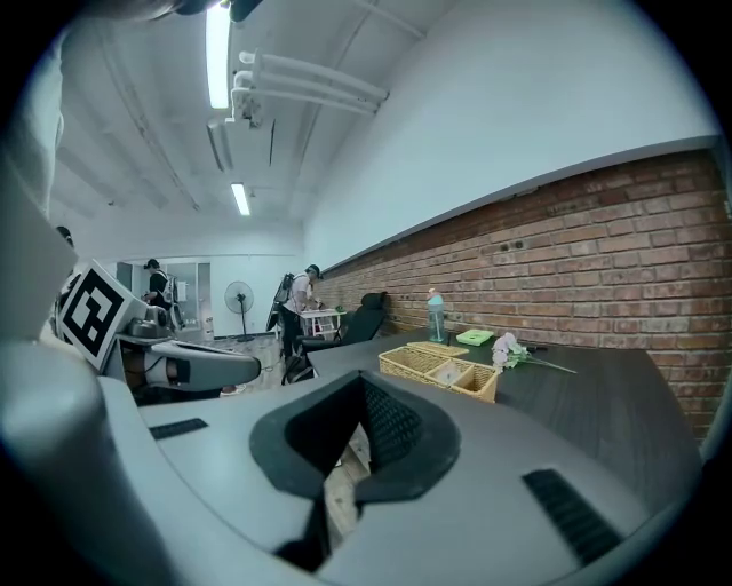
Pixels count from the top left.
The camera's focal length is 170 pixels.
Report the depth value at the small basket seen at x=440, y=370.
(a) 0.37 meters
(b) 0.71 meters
(a) 0.37 meters
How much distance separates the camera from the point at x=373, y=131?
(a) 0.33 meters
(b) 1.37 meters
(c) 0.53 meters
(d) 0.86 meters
(b) 1.37 meters
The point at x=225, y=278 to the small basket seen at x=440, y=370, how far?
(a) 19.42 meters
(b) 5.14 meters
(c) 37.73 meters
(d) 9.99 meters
(b) 5.14 meters
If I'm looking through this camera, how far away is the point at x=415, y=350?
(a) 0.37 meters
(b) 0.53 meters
(b) 0.53 meters
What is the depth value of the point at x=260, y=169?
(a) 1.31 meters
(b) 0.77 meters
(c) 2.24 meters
(c) 2.24 meters
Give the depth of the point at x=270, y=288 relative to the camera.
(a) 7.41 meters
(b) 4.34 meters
(b) 4.34 meters
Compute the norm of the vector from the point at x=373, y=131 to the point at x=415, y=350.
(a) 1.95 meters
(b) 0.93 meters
(a) 1.95 meters
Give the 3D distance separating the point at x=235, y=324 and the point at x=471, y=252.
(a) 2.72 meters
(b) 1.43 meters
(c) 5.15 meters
(c) 5.15 meters
